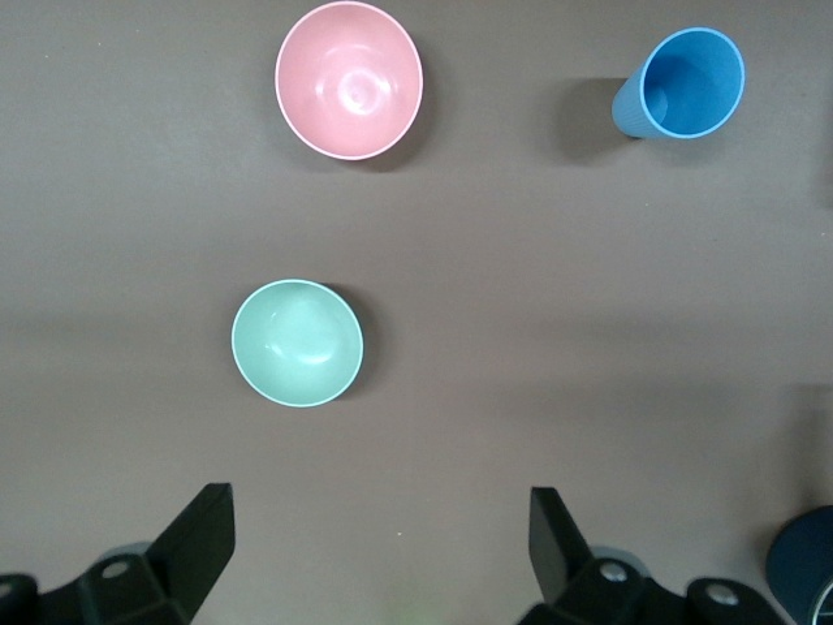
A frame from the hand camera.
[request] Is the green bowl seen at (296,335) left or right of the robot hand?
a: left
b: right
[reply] a
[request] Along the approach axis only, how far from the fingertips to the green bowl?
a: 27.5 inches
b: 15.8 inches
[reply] b
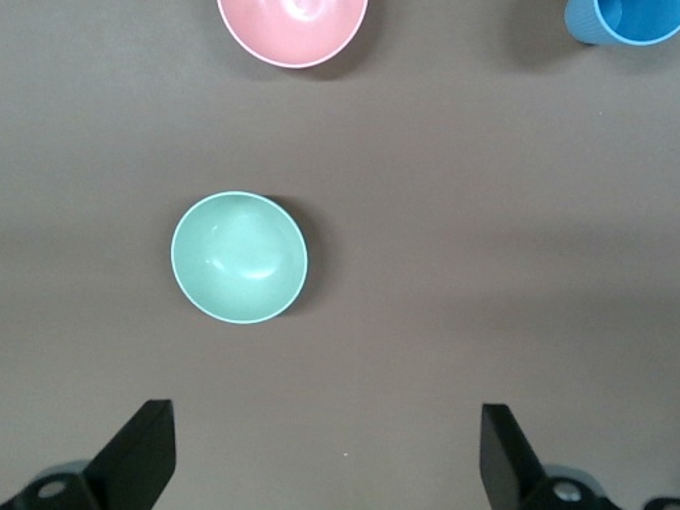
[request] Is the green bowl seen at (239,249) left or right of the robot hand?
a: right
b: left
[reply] b
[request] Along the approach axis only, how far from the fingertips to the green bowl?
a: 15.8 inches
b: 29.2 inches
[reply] a
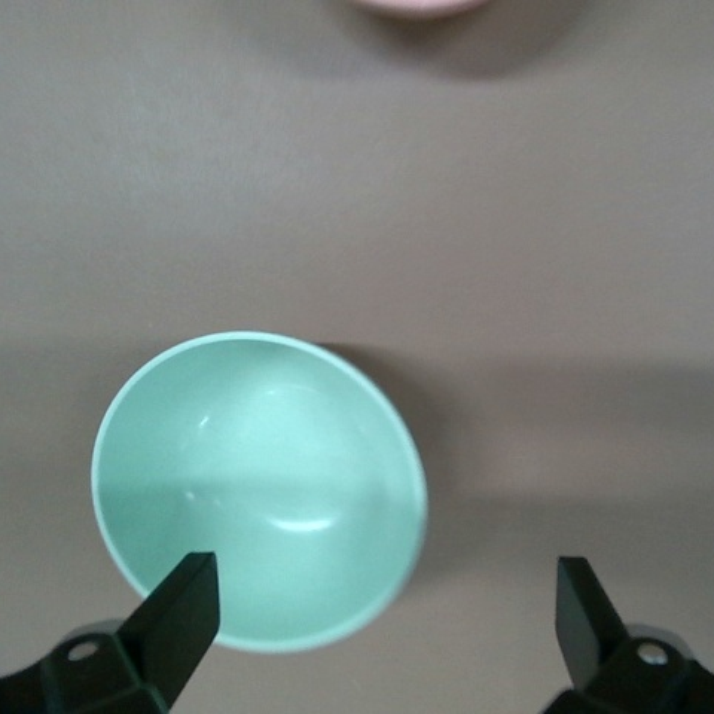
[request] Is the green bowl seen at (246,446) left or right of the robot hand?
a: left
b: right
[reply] a
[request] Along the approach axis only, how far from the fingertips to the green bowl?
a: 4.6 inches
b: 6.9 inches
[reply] a
